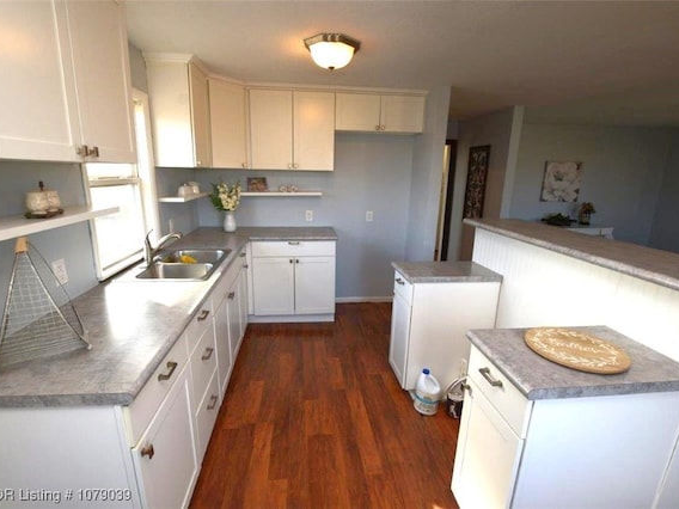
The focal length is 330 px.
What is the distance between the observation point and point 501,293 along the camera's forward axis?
2240 mm

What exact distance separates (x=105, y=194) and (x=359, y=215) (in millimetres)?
2488

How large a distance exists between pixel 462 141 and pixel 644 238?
158 inches

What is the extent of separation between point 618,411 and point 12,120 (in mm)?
2085

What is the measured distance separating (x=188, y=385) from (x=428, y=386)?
4.86ft

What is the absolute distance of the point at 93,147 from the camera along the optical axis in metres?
1.28

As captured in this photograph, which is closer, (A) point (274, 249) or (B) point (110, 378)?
(B) point (110, 378)

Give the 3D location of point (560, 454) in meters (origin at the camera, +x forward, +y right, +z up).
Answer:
(1.14, 0.74, -0.67)

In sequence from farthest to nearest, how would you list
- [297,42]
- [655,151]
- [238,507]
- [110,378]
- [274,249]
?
[655,151] → [274,249] → [297,42] → [238,507] → [110,378]

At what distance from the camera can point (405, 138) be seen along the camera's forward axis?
3.72 metres

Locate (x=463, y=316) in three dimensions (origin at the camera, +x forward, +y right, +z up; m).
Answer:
(2.26, 0.83, -0.42)

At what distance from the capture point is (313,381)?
2.47 m

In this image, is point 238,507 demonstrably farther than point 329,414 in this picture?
No

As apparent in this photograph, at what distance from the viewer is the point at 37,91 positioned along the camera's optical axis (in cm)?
100

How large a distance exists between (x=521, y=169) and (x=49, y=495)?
604 centimetres

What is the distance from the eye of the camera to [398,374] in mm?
2448

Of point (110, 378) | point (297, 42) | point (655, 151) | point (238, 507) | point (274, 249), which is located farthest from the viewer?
point (655, 151)

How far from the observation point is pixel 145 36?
6.65 ft

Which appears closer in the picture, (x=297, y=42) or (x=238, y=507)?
(x=238, y=507)

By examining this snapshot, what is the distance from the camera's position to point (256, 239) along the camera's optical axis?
311 cm

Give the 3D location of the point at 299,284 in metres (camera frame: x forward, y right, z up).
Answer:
(3.28, -0.41, -0.30)

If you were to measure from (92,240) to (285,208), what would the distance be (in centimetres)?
214

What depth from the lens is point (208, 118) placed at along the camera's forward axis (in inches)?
113
